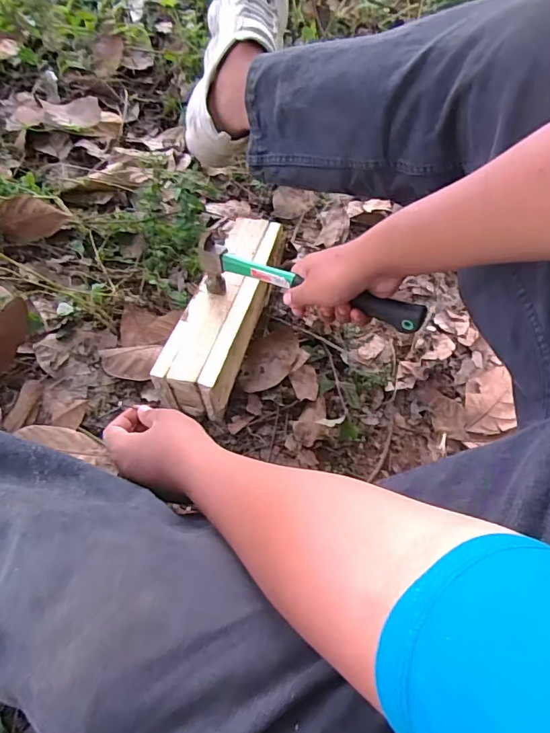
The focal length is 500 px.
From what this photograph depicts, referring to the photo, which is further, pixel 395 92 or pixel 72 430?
pixel 72 430

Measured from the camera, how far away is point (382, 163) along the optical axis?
1.740 ft

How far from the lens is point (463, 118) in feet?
1.401

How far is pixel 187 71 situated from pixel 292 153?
1.701 feet

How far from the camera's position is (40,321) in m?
0.656

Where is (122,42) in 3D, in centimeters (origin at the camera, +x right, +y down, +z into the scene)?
(-30.0, -63.9, 99.5)

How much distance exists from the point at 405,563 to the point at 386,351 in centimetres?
49.7

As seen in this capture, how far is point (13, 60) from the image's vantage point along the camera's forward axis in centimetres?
100.8

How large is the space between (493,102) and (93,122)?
0.700m

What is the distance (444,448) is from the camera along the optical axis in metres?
0.618

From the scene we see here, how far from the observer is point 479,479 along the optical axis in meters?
0.334

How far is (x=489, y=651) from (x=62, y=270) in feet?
2.299

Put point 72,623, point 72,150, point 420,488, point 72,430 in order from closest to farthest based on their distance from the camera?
point 72,623 < point 420,488 < point 72,430 < point 72,150

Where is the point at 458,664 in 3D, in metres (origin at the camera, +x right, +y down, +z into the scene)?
(0.058, 0.094, 0.159)

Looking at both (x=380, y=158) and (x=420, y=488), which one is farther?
(x=380, y=158)

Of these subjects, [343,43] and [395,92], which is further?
[343,43]

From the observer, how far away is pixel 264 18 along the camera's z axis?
0.667 m

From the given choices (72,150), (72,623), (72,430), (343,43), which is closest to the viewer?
(72,623)

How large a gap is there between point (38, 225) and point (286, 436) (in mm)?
457

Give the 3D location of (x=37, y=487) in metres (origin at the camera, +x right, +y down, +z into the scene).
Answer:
(-0.201, 0.102, 0.426)

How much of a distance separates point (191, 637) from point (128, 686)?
0.037 metres

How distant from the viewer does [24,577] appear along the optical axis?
0.315 metres

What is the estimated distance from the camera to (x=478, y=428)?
0.624m
